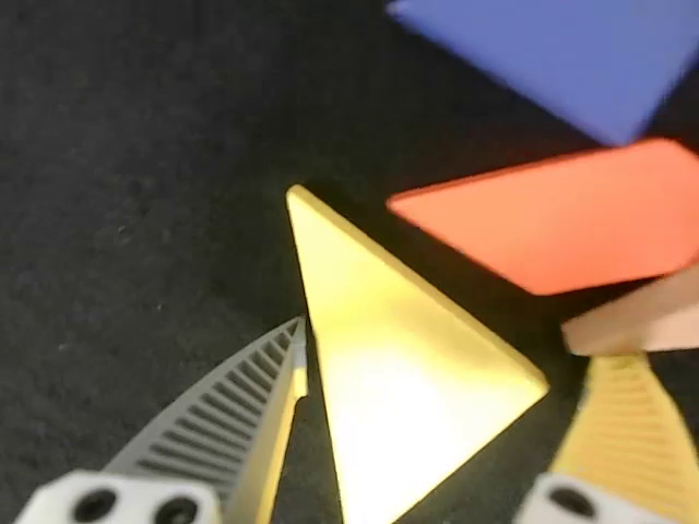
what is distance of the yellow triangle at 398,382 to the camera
0.106 metres

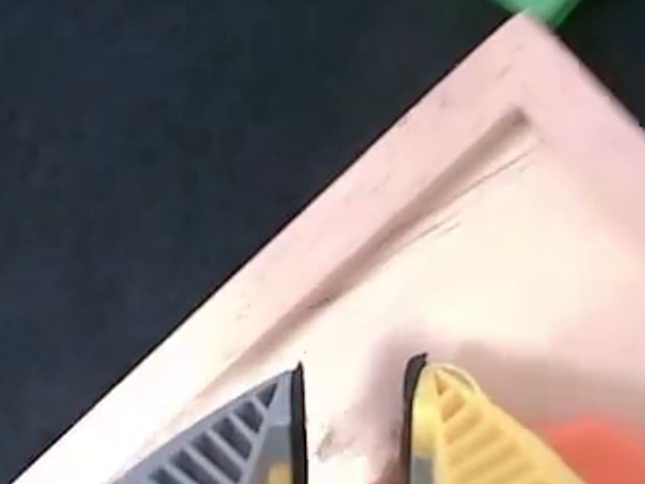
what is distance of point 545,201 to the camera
0.123 metres

